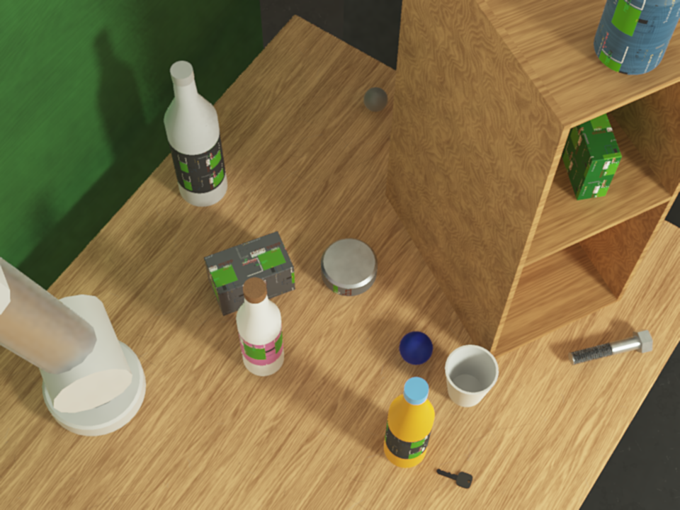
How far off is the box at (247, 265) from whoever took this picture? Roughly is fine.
1.6 m.
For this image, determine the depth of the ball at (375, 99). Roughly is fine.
1.8 m from the camera.
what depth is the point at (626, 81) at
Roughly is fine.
Roughly 1.1 m from the viewpoint.
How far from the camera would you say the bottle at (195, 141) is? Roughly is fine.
Somewhere near 1.6 m.
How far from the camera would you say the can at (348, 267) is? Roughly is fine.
I'd say 1.7 m.
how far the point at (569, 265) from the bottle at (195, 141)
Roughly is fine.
roughly 0.6 m
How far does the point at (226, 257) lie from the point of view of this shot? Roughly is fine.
Its depth is about 1.6 m.
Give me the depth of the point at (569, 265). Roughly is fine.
1.7 m.
